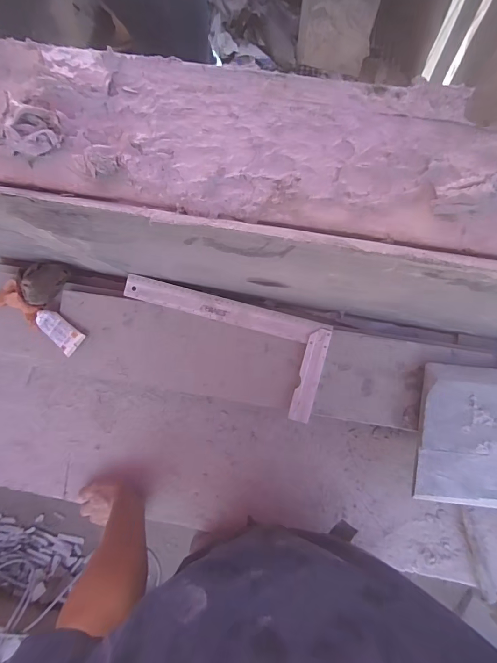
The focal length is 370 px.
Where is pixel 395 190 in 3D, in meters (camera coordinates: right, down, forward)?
(0.123, -0.118, 0.307)

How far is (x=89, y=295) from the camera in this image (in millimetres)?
641

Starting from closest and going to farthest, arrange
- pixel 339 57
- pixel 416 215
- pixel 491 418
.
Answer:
pixel 416 215 < pixel 491 418 < pixel 339 57

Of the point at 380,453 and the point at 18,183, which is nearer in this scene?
the point at 18,183

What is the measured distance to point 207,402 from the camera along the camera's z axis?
0.696 metres

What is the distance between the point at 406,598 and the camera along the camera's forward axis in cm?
31.2

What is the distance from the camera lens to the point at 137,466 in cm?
71.3

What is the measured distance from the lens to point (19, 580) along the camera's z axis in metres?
1.480

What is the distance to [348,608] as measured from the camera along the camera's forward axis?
0.279 meters

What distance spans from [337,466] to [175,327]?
1.294 feet

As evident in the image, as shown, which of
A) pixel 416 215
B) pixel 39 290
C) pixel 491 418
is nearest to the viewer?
pixel 416 215

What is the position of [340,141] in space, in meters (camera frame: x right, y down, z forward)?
(0.078, -0.160, 0.309)

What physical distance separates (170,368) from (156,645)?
47.3 cm

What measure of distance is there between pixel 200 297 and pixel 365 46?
1.341 m

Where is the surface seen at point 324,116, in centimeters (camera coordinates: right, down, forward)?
(6.5, -18.3, 31.1)

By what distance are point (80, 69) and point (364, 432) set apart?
0.663m

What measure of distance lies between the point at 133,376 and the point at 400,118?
572 mm

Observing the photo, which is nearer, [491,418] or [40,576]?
[491,418]

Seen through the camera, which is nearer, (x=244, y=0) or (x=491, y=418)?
(x=491, y=418)

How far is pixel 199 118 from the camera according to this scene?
31.9 centimetres

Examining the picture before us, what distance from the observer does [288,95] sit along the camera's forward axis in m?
0.314

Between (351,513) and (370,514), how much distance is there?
0.119 ft

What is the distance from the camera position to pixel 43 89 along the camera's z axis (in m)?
0.328
